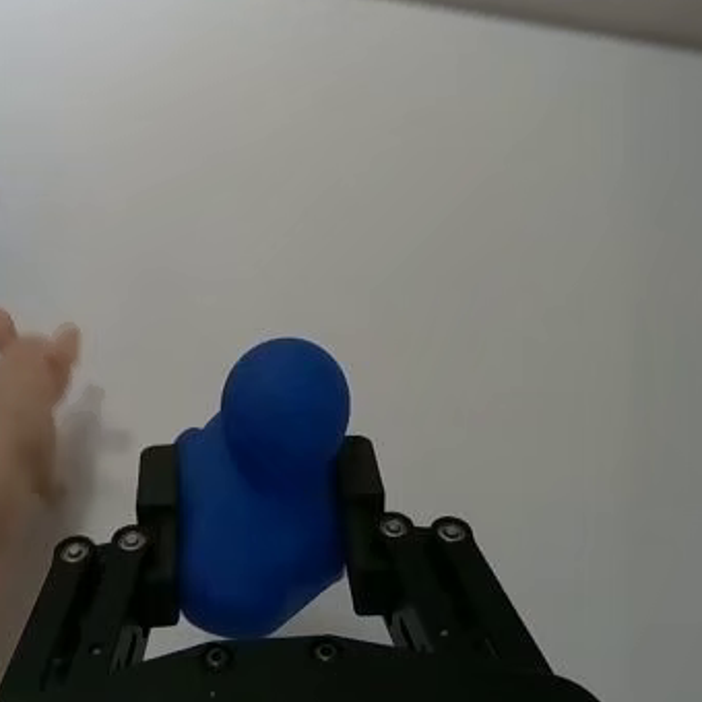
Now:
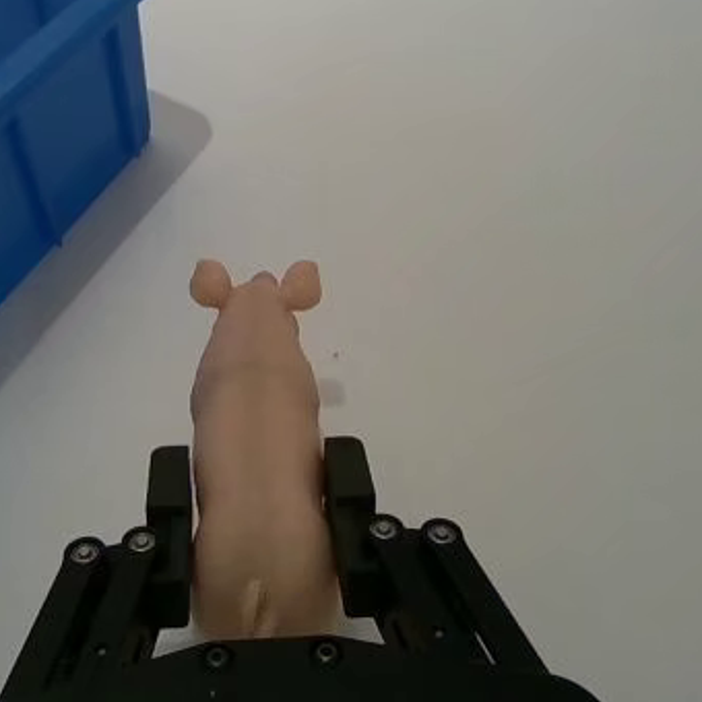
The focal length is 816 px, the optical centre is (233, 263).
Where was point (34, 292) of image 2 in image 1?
out of view
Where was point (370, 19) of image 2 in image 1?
[150, 91]
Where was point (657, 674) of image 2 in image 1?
[352, 628]
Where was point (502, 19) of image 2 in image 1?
[268, 85]
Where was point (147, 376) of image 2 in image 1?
out of view
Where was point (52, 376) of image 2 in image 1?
out of view
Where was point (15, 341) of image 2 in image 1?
out of view
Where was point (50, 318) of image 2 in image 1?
out of view
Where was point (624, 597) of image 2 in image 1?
hidden
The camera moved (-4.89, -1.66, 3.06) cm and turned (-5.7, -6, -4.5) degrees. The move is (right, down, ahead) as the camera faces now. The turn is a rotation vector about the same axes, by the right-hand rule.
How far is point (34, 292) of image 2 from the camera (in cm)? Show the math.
In image 1: out of view, so can't triangulate
Depth by eye ≈ 25.1 cm
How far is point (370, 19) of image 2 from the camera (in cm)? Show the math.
In image 1: (150, 91)
Lens distortion: small
Corrected for the turn = (150, 91) rotated by (5.7, 6, 4.5) degrees = (252, 2)
Shift in x = 252 − 370 = -118 px
Pixels from centre = 252 − 233 = 19 px
Depth = (focal length × move right − pixels from centre × move ahead) / shift = (816 × (-4.89) − 19 × 3.06) / (-118) = (-3990.24 − 58.14) / (-118) = -4048.38 / (-118) = 34.3 cm
